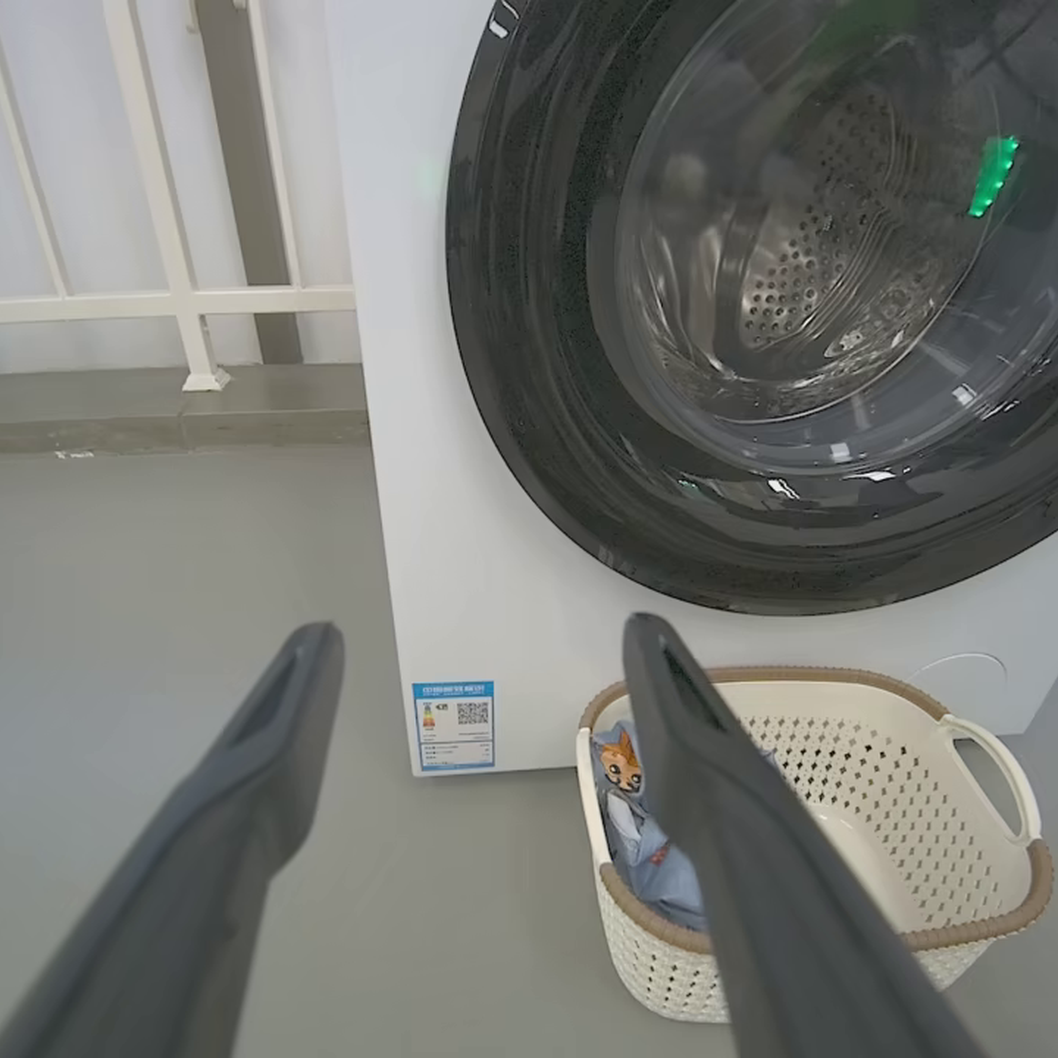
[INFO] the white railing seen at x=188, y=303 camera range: 113 cm
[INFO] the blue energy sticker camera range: 57 cm
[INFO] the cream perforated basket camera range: 58 cm
